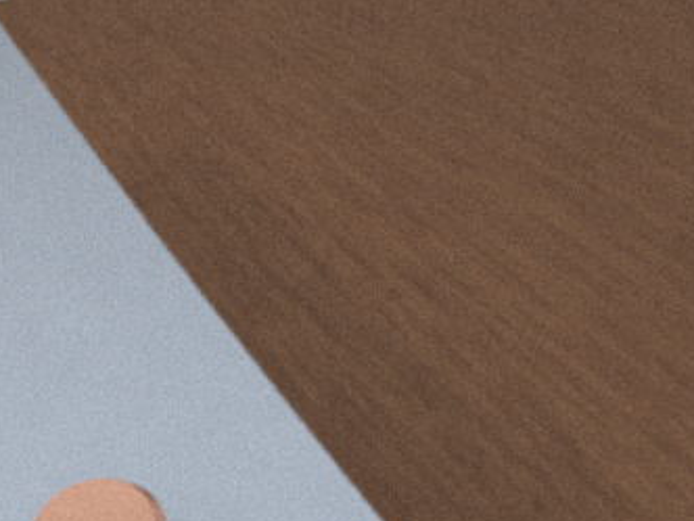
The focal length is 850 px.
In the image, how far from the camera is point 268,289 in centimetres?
208.2

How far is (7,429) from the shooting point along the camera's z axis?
51.3 cm

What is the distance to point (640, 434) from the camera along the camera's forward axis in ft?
5.507

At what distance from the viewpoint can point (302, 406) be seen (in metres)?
1.755

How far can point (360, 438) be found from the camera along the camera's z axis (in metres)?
1.683

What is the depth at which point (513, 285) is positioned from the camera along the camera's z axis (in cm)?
209.7

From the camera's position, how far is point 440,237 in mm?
2271

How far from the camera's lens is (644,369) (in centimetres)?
183.9
